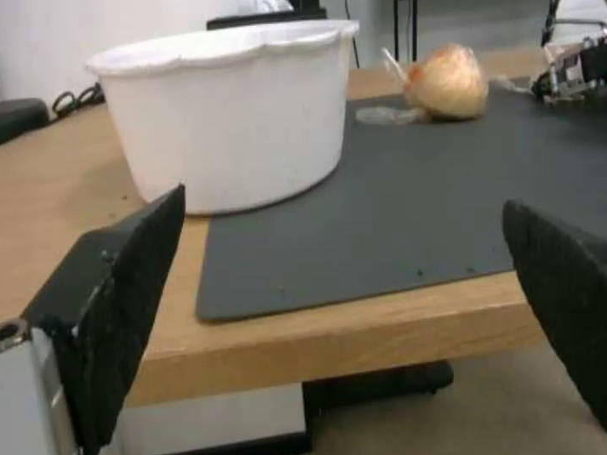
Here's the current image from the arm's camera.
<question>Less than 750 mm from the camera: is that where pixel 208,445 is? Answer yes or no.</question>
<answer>no</answer>
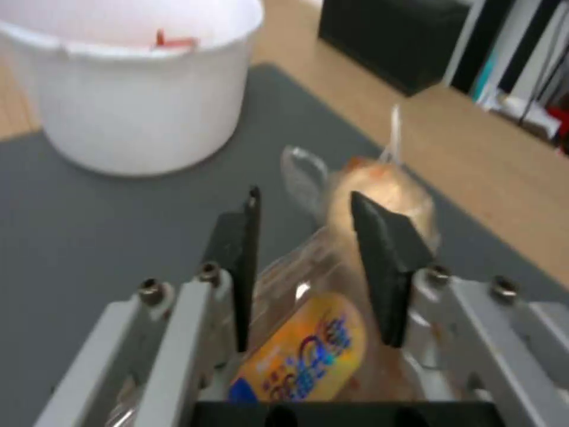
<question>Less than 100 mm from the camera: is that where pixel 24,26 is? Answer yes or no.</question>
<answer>no</answer>
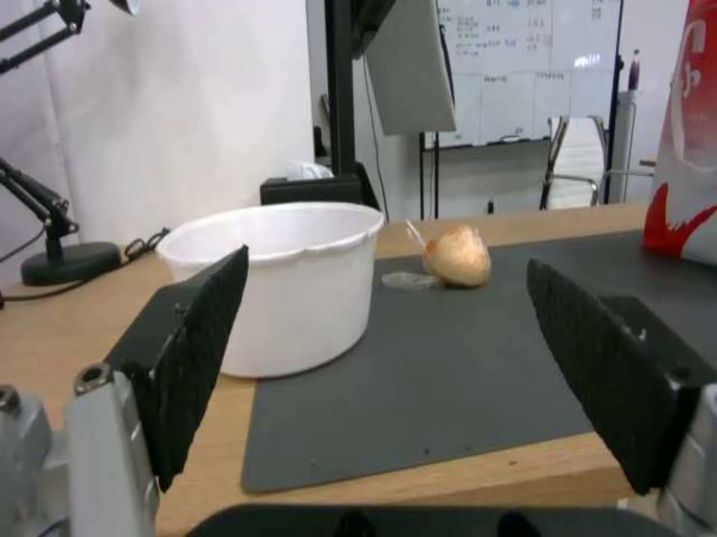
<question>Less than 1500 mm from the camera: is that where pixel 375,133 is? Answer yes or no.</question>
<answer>no</answer>
